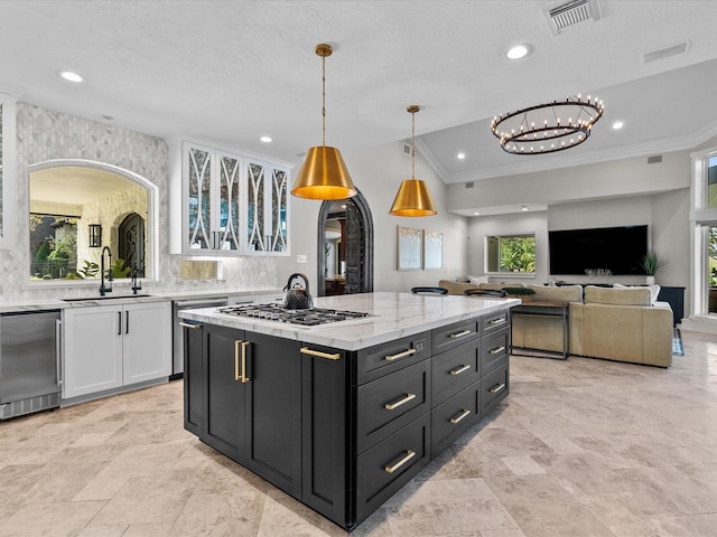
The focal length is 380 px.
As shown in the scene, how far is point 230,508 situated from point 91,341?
2.28 m

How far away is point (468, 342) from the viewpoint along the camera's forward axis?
2.55 m

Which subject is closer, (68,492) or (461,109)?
(68,492)

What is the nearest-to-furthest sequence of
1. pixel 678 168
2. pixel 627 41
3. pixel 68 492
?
pixel 68 492 → pixel 627 41 → pixel 678 168

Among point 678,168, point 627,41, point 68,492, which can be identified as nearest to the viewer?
point 68,492

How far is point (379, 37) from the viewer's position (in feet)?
8.04

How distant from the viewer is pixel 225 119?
3.78 m

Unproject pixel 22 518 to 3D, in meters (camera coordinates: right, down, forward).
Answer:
(-1.58, 1.18, 1.80)

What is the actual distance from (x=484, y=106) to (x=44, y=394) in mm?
4530

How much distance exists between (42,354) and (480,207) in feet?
27.9

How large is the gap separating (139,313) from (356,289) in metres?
4.16

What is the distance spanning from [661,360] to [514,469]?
128 inches

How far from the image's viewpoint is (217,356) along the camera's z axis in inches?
88.3

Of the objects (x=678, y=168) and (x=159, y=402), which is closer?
(x=159, y=402)

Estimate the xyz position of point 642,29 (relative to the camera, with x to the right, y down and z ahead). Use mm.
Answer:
(1742, -1467, 2344)

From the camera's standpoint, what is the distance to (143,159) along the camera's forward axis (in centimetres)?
423

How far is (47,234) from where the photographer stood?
367cm

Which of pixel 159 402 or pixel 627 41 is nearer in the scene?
pixel 627 41

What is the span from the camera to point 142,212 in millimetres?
4348

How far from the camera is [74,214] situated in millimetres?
3855

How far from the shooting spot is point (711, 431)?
2736 mm

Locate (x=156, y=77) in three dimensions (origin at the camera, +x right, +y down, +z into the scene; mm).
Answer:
(-1556, -1470, 2939)

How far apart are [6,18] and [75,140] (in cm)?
168
